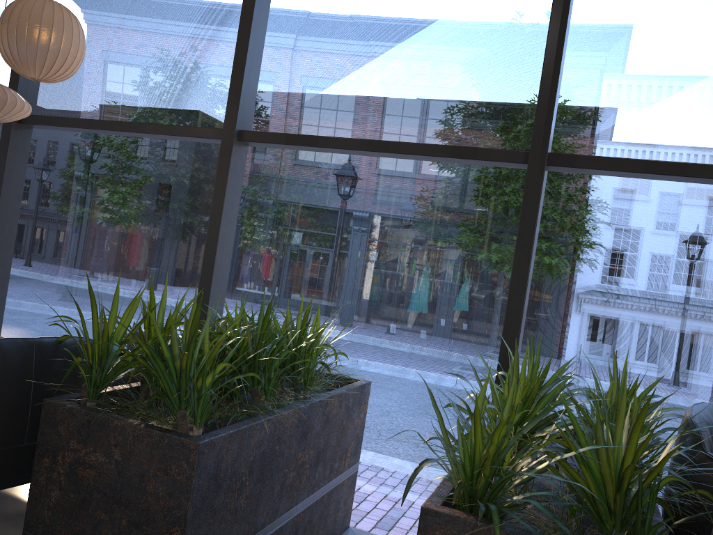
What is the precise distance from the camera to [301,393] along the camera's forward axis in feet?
10.0

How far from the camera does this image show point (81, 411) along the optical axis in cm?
226

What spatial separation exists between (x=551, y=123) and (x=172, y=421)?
8.42 feet

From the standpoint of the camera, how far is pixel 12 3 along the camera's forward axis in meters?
3.49

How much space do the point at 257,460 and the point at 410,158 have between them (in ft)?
7.24

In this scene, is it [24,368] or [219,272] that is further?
[219,272]

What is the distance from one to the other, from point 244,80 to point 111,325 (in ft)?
7.74

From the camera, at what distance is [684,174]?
331 centimetres

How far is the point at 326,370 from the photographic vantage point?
11.8 ft

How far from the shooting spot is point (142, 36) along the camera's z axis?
4.80m

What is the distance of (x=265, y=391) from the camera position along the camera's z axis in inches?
108

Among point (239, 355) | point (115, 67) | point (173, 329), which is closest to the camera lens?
point (173, 329)

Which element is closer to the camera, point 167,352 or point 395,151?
point 167,352

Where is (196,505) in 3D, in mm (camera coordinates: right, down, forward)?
(-548, 816, 2119)

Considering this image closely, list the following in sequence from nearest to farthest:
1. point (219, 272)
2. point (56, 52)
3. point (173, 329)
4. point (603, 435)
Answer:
1. point (603, 435)
2. point (173, 329)
3. point (56, 52)
4. point (219, 272)

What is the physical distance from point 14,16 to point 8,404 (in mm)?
2279

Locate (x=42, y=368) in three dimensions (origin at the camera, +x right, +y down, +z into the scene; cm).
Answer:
(-124, 40, 244)

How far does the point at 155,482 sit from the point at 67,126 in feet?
11.8

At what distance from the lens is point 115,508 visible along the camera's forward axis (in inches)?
85.9

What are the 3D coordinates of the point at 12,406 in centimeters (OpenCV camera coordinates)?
(-130, 53, 234)

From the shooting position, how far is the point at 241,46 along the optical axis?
4249 millimetres

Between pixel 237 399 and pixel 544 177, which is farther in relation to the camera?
pixel 544 177

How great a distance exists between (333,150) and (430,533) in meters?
2.77
